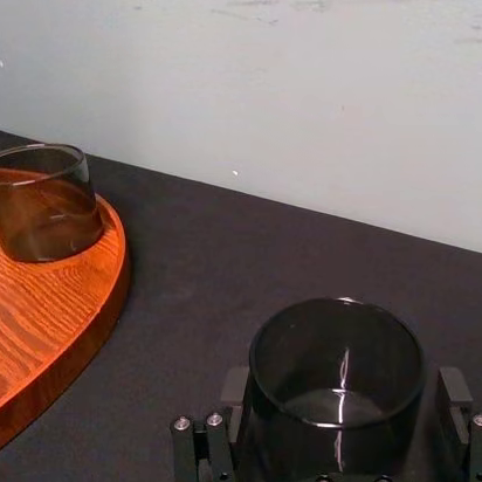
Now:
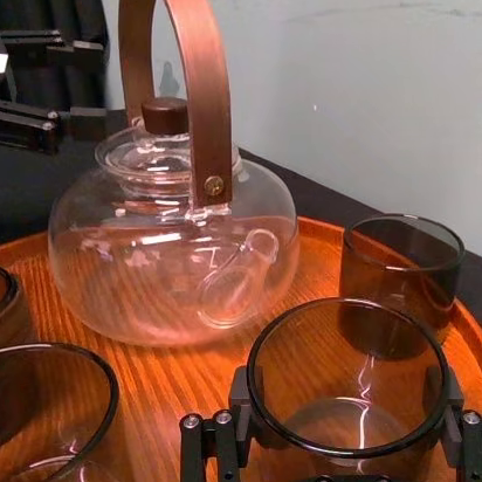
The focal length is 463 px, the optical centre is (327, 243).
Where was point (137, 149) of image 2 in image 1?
out of view
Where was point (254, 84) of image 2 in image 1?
out of view
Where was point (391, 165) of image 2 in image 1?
[81, 108]
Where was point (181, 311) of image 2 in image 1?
out of view
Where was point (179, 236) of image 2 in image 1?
out of view
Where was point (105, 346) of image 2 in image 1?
out of view
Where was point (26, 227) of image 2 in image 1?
out of view
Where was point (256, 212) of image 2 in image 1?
out of view
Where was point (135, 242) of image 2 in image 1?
out of view
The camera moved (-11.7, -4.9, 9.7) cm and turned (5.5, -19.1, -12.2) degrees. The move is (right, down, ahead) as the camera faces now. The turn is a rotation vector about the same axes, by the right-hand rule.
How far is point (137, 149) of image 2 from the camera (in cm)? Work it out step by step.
Match in image 1: out of view, so can't triangulate
Depth by eye ~ 25.4 cm
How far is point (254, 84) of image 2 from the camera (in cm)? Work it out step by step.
Match in image 1: out of view, so can't triangulate
Depth by eye ~ 57.0 cm
